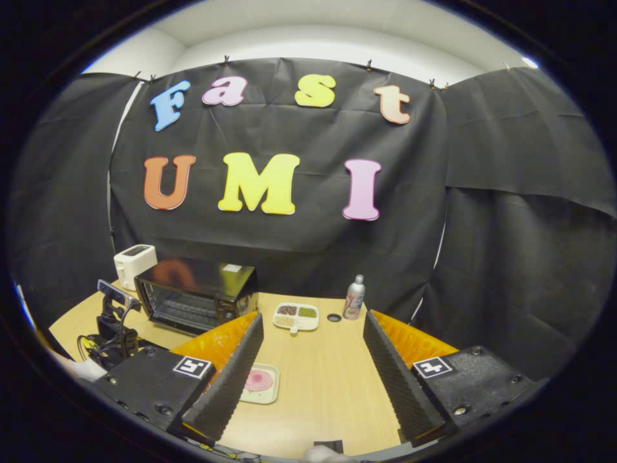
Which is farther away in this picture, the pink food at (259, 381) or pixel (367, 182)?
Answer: Pixel (367, 182)
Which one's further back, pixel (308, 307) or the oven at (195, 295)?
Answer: Pixel (308, 307)
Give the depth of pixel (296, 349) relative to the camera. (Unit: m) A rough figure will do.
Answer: 0.51 meters
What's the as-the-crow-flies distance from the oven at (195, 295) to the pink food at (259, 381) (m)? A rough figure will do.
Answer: 0.30 meters
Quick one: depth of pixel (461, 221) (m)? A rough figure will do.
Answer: 0.69 meters
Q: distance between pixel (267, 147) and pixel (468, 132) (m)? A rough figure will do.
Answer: 0.92 meters
